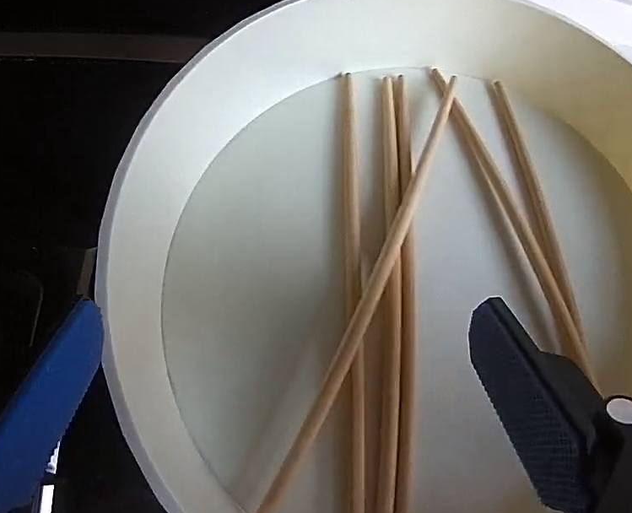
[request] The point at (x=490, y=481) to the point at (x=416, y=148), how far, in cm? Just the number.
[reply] 16.7
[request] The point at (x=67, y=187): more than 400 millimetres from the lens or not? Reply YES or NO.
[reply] NO
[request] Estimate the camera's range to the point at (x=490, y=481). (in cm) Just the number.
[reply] 20.2
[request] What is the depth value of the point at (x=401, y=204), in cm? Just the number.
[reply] 24.4
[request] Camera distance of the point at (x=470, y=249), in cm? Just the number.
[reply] 24.3
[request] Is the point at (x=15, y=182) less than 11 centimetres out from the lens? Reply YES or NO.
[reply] NO
